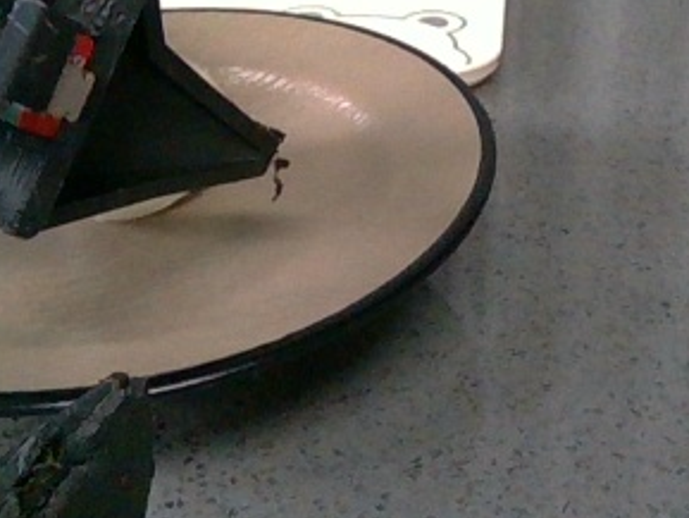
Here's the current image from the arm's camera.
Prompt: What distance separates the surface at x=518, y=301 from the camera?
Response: Depth: 30.3 centimetres.

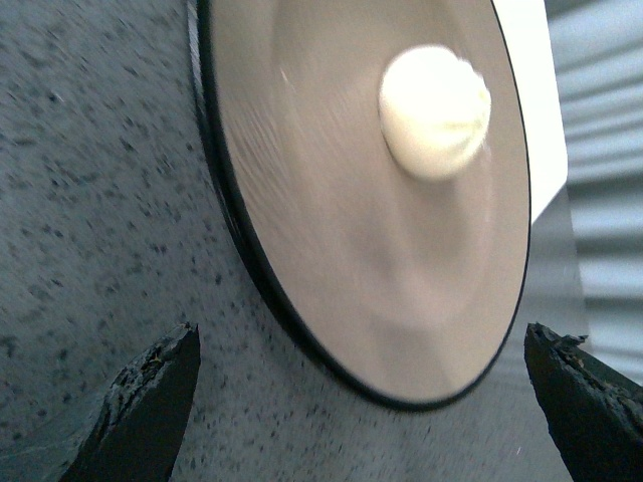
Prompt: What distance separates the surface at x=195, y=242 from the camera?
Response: Depth: 13.5 centimetres.

